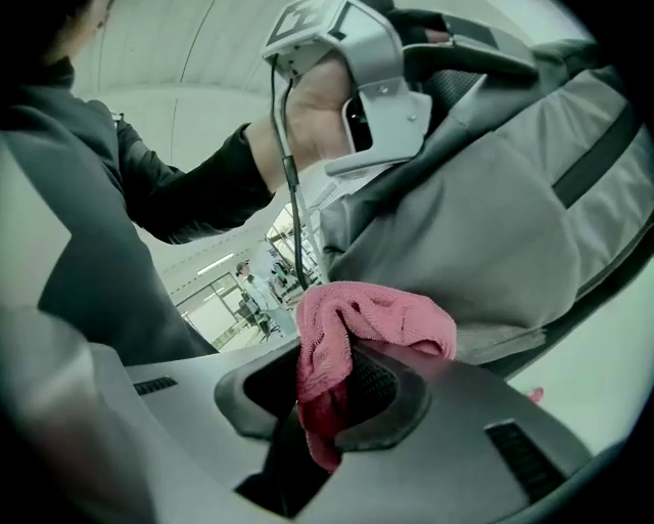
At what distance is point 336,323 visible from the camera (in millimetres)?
93

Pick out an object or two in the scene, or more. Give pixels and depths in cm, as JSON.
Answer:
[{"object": "pink terry cloth", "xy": [373, 319], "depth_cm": 9.3}]

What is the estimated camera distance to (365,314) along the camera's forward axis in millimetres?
95

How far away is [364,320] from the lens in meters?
0.09

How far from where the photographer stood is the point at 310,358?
8.9 cm

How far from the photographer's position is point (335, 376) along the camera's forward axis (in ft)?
0.25

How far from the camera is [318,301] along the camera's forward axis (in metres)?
0.10

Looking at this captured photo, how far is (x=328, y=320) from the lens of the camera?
0.09m

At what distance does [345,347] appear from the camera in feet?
0.28
